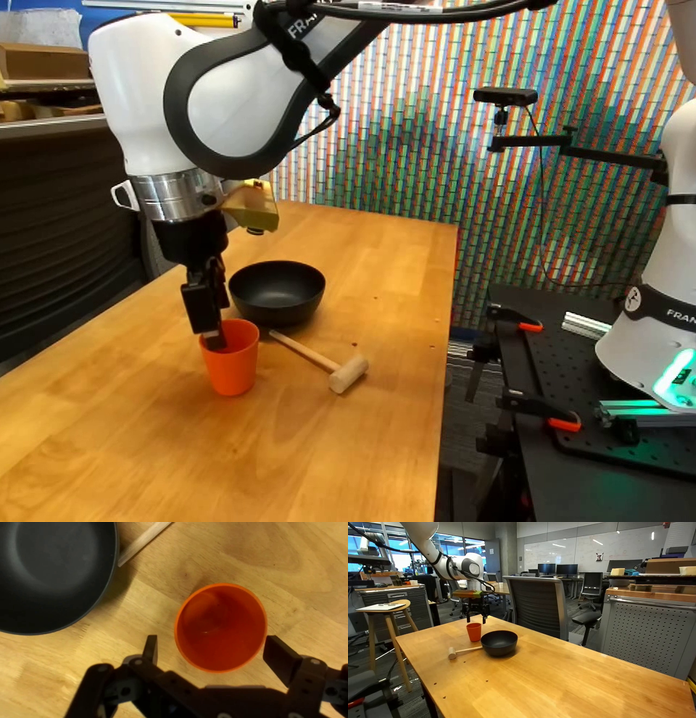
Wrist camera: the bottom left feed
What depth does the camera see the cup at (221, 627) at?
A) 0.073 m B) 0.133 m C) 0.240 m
C)

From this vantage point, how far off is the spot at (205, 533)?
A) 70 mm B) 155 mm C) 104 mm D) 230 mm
D)

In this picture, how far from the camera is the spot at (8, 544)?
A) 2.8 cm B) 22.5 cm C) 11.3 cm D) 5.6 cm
B)

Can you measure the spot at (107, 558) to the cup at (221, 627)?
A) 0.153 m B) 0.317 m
A)

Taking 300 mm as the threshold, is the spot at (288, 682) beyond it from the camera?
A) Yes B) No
B)

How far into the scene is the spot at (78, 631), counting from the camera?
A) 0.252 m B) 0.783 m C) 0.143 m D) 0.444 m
A)

